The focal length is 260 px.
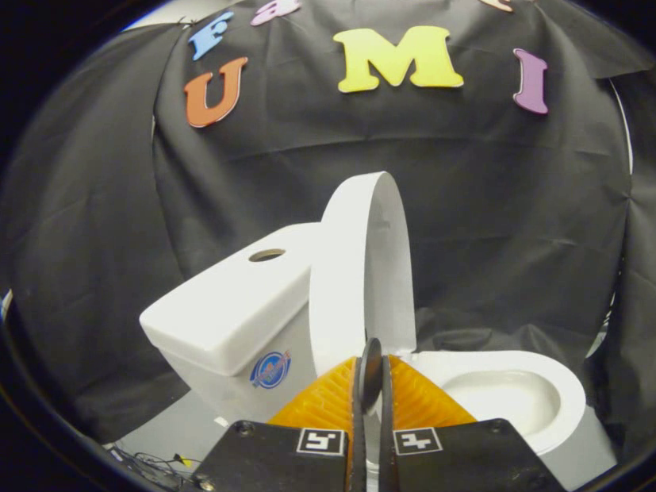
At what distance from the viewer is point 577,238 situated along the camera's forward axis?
491 millimetres

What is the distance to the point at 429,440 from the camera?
0.053m

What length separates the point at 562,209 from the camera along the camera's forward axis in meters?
0.497

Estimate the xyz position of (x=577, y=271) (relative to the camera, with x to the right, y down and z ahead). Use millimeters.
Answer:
(764, 80, 504)

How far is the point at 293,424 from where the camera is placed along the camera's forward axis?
75 millimetres

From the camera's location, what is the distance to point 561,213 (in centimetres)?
50.0

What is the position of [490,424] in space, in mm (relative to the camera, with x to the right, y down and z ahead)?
(52, 70, 52)

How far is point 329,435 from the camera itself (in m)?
0.062

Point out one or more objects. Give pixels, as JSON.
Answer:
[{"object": "white glossy ceramic toilet tank", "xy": [233, 311]}, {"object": "pale floor", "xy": [170, 434]}, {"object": "small round blue sticker", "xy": [270, 369]}, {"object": "black wrinkled cloth wall", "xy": [511, 208]}, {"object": "white oval plastic toilet lid", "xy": [348, 279]}, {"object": "white ceramic toilet bowl", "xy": [558, 398]}]

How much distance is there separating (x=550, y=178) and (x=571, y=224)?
0.177 meters

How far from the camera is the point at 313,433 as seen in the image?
63 mm

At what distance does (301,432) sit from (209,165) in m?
0.841

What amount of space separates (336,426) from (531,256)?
0.759 metres

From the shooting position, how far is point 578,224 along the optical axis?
484mm
